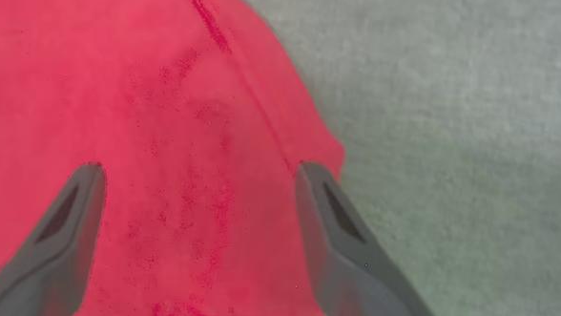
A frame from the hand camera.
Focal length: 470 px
Query: Give the depth of the surface at (x=24, y=145) relative to the camera.
Result: 0.17 m
Query: What is the distance between the camera and the surface at (x=534, y=159)?
Result: 0.16 m
Query: What's the depth of the surface at (x=549, y=31) in this frame?
Result: 0.16 m
